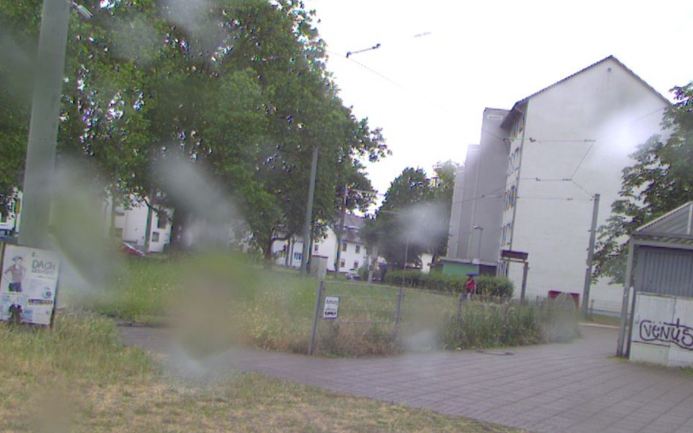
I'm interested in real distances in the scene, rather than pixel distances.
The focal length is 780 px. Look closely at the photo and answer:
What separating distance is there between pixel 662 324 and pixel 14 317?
12.0 metres

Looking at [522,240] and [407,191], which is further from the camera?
[407,191]

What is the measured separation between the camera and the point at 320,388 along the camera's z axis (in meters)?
8.61

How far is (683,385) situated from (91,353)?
8761 mm

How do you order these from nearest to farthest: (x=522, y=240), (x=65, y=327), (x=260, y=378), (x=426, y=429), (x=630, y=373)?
1. (x=426, y=429)
2. (x=260, y=378)
3. (x=65, y=327)
4. (x=630, y=373)
5. (x=522, y=240)

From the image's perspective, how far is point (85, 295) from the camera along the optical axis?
15.4 meters

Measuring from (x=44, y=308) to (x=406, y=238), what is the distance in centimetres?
6734

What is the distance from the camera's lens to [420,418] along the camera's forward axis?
7.67 metres

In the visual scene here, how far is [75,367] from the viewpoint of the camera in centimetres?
808

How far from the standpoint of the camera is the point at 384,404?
27.0 ft

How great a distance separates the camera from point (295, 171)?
153 feet

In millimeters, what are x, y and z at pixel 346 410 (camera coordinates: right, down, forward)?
(1, 1836, 7552)

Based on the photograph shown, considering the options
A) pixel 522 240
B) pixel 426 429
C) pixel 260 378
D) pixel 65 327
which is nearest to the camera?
pixel 426 429

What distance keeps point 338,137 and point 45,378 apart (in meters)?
36.1

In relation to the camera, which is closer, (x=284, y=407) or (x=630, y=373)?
(x=284, y=407)

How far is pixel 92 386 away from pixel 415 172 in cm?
7014

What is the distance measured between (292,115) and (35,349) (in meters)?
36.4

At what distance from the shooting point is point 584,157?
54596mm

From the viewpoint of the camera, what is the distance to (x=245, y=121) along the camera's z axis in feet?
111

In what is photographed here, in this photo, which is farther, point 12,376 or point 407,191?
point 407,191

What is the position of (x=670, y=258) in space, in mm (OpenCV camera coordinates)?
(6630, 822, 15773)

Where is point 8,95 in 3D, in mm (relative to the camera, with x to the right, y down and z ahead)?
(-9742, -3305, 23286)

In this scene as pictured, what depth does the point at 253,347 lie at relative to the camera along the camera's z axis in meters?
12.2
